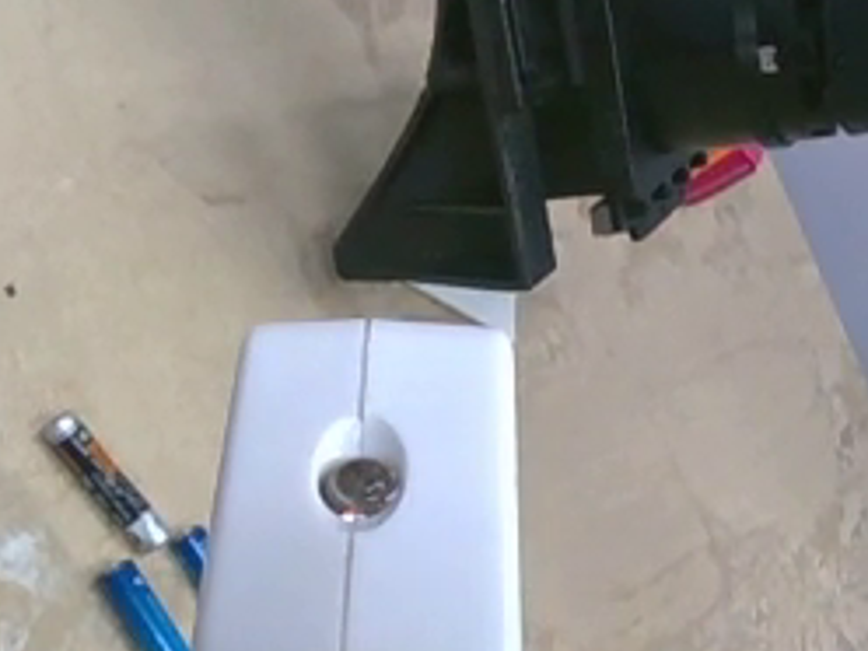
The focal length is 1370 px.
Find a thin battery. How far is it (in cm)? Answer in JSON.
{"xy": [71, 435], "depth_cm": 35.0}
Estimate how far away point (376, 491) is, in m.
0.088
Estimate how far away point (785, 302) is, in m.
0.709
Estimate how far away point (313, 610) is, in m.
0.081
